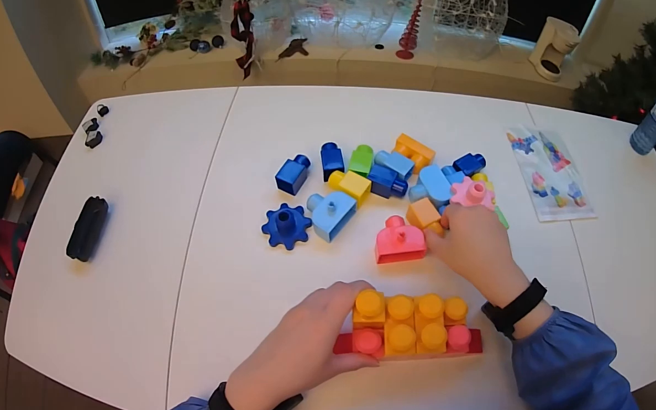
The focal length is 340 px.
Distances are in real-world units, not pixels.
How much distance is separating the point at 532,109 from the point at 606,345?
0.513 metres

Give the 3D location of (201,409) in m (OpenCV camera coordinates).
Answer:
(-0.136, 0.207, 0.286)

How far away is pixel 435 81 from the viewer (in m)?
1.266

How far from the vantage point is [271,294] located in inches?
16.50

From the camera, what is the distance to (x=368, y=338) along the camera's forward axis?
32.3cm

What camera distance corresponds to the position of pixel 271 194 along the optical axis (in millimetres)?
493

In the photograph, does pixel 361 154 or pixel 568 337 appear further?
pixel 361 154

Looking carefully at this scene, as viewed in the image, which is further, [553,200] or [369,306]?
[553,200]

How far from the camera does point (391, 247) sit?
41.3 cm

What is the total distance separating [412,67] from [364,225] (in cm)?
97.9

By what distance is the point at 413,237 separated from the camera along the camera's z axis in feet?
1.371

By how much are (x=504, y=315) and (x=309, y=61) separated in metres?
1.181

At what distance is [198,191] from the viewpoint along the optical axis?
505 mm

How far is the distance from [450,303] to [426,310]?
3.6 centimetres

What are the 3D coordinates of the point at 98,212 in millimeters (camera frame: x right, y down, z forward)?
(-376, 14, 461)

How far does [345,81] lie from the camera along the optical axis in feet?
4.269

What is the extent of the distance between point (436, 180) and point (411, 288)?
159 millimetres

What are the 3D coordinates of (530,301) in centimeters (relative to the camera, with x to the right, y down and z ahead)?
(20.4, 10.2, 29.6)

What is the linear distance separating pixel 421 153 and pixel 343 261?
0.656ft

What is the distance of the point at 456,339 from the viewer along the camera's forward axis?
0.310m

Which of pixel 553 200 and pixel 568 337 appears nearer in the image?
pixel 568 337
